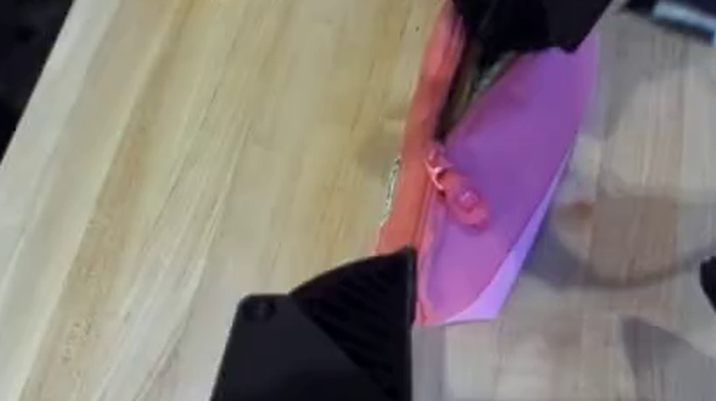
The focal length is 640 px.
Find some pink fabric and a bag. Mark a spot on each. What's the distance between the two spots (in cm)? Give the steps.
Pink fabric: pixel (509, 149), depth: about 31.5 cm
Bag: pixel (477, 180), depth: about 30.5 cm
Difference across the image: about 2.3 cm
Depth difference = 31.5 - 30.5 = 1.0 cm
Straight-line distance = sqrt(difference across the image^2 + depth difference^2) = sqrt(2.3^2 + 1.0^2) = 2.5 cm
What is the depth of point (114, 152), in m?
0.438
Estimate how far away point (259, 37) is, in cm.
45.3
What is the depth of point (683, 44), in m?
0.397
